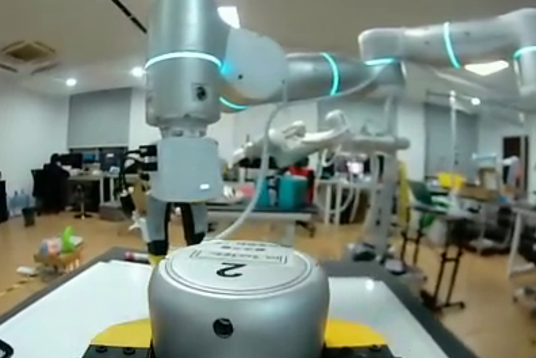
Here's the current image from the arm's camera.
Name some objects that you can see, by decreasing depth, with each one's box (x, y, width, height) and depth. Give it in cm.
- computer monitor: [60, 152, 23, 18]; 485.1 cm
- white desk: [315, 178, 67, 48]; 469.1 cm
- teal container: [279, 175, 30, 35]; 147.6 cm
- white desk: [207, 202, 107, 45]; 144.5 cm

